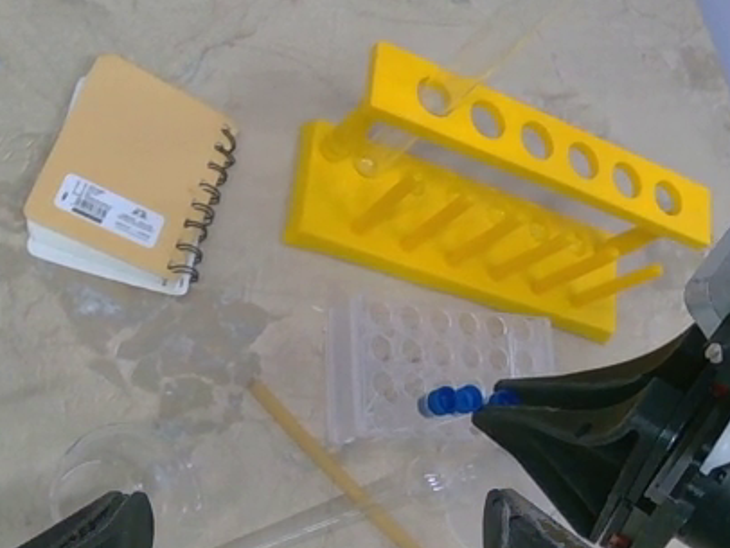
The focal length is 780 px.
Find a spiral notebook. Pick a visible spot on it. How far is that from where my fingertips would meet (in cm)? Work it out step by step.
Where the fingertips would meet: at (314, 508), depth ≈ 14.8 cm
Spiral notebook: at (123, 198), depth ≈ 38.3 cm
Ahead = object depth - fingertip depth = 38.3 - 14.8 = 23.5 cm
Right of the fingertips ≈ -10.8 cm
Down from the fingertips ≈ -11.4 cm
Straight-line distance = sqrt(ahead^2 + right^2 + down^2) = sqrt(23.5^2 + (-10.8)^2 + (-11.4)^2) = 28.3 cm
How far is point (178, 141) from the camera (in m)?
0.404
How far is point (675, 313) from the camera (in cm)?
56.8
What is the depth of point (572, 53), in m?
0.579
